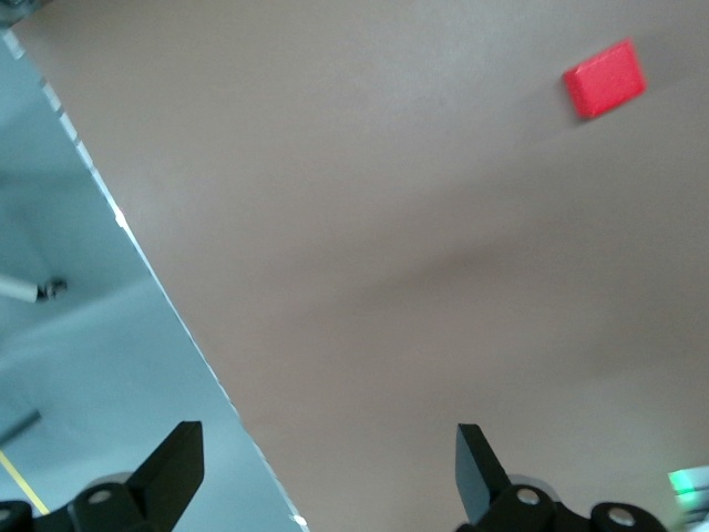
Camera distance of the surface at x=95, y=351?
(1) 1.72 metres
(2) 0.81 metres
(1) 1.72 metres
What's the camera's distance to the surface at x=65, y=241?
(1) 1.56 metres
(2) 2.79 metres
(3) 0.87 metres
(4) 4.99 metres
(1) 1.56 metres
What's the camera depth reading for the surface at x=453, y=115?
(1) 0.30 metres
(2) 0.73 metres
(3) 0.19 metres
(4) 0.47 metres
(4) 0.47 metres
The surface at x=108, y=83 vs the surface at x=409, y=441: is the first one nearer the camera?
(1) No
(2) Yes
(2) Yes
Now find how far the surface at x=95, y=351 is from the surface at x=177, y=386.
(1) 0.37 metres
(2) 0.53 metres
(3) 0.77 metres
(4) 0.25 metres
(1) 0.37 metres
